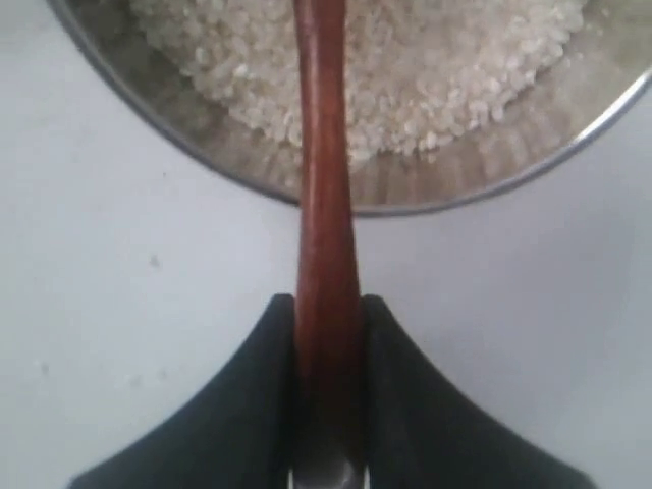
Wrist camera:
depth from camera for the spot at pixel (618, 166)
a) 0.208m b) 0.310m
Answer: a) 0.208m
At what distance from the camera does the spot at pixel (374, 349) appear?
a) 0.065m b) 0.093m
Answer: b) 0.093m
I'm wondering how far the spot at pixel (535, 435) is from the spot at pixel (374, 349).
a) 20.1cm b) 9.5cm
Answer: a) 20.1cm
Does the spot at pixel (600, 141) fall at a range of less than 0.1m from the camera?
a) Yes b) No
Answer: b) No
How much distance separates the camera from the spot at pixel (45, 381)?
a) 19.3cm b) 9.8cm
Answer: a) 19.3cm
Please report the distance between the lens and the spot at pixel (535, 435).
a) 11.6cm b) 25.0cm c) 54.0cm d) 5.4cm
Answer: b) 25.0cm
